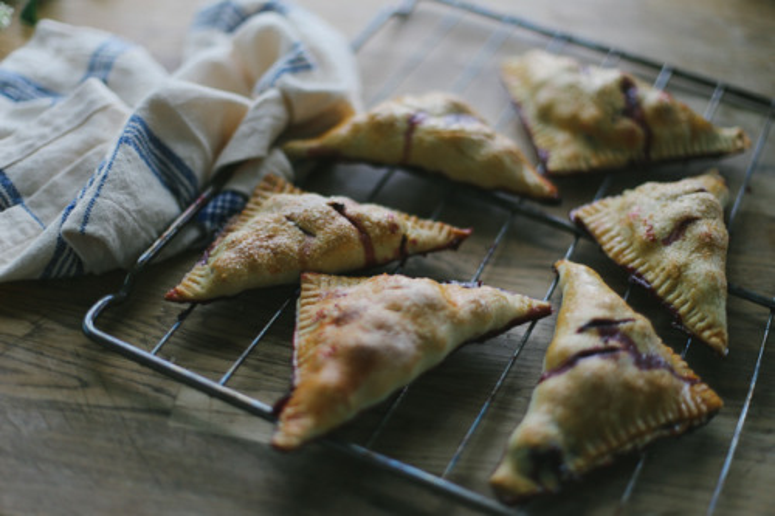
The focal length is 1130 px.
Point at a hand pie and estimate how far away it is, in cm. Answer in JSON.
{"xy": [306, 240], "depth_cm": 50.5}
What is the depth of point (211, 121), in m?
0.561
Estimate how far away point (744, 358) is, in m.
0.502
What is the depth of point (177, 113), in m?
0.548
